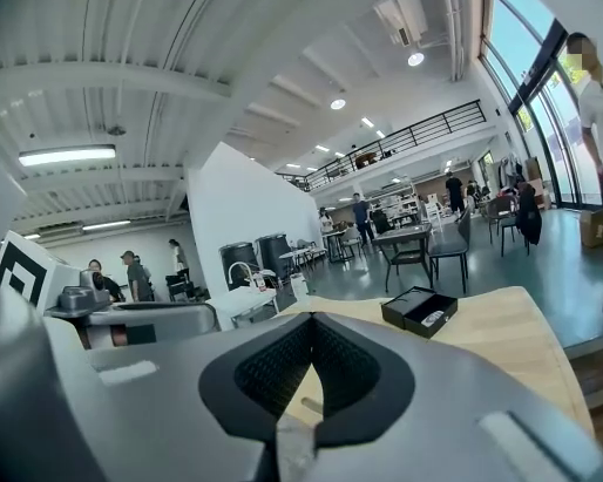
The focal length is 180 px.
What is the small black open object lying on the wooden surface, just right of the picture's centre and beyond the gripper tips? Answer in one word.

Box

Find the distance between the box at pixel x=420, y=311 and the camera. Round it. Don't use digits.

Sixty-six centimetres.

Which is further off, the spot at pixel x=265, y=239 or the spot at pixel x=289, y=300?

The spot at pixel x=265, y=239.

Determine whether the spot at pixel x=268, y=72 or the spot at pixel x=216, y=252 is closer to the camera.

The spot at pixel x=268, y=72.

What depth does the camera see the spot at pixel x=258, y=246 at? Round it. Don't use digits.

Three hundred seventy-one centimetres.

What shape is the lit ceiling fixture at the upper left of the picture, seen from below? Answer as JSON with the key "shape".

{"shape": "rectangular"}

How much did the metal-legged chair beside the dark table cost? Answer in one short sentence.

I can't tell the chair's price from the photo.

